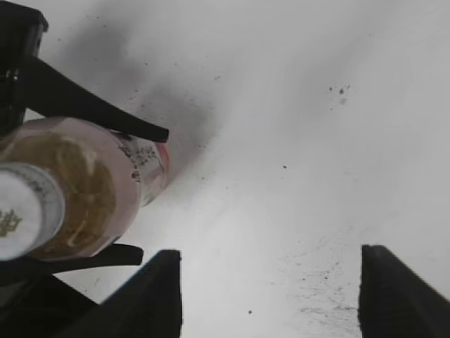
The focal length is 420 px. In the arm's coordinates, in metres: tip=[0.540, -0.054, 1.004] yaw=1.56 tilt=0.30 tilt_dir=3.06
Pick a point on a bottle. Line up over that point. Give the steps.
Bottle: at (96, 184)
Going straight down, the gripper lands at: (262, 187)
Gap right in the image ≈ -0.077 m
Gap up in the image ≈ 0.018 m
Image right, in the arm's axes = (cos(yaw), sin(yaw)) = (cos(1.56), sin(1.56)) = (0.011, 1.000)
Image up, in the arm's axes = (-sin(yaw), cos(yaw)) = (-1.000, 0.011)
Move = gap right * image right + gap up * image up = -0.077 * (0.011, 1.000) + 0.018 * (-1.000, 0.011) = (-0.019, -0.077) m
Target = tip + move = (0.540, -0.054) + (-0.019, -0.077) = (0.521, -0.131) m
Distance to move = sqrt((-0.019)^2 + (-0.077)^2) = 0.079 m
Lined up to begin with (within 0.02 m)? 0.079 >= 0.02, so no
